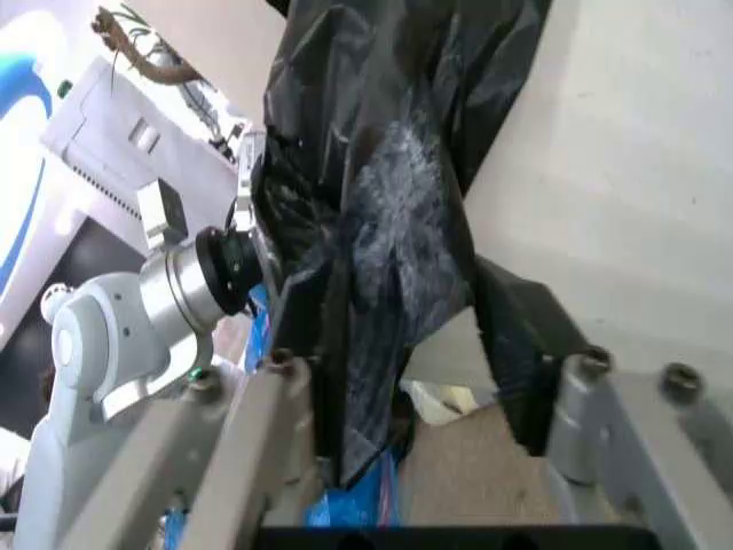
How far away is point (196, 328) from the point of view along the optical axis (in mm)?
337

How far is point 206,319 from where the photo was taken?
337mm

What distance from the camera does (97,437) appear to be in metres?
0.34

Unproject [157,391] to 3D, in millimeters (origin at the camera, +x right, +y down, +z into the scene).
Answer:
(-187, 76, 336)

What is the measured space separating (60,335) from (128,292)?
0.197 feet

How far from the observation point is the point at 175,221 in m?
0.36

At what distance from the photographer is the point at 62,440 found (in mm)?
323

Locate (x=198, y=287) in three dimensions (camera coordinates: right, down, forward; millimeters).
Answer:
(-144, 5, 326)

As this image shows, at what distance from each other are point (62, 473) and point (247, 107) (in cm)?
58.5

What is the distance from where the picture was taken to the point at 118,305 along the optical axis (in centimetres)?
31.9

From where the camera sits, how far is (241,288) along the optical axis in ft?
1.12

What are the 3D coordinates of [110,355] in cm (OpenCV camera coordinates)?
(-21.8, 4.9, 31.6)

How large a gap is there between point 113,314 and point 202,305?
2.84 inches

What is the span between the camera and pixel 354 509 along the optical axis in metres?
0.71

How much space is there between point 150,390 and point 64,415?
0.07 m

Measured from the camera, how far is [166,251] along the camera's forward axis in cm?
34.3
